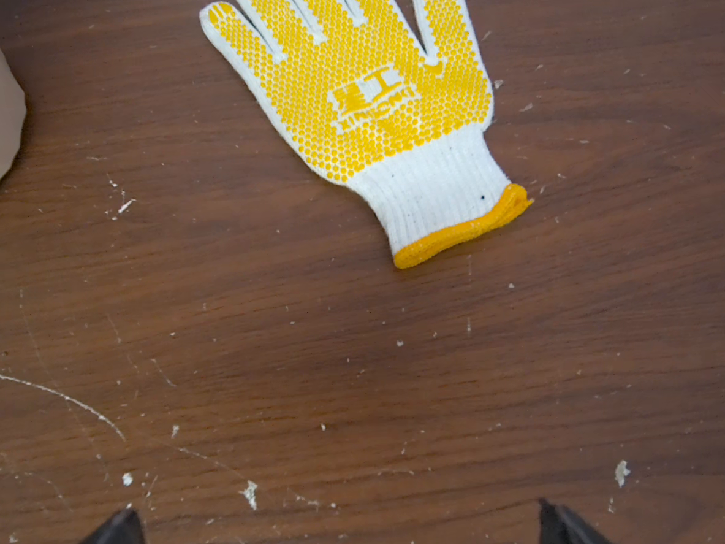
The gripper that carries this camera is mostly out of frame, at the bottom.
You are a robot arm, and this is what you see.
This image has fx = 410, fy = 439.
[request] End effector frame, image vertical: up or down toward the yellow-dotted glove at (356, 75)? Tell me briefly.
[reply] Direction: up.
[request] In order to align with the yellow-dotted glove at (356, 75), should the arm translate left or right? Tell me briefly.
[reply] Right.
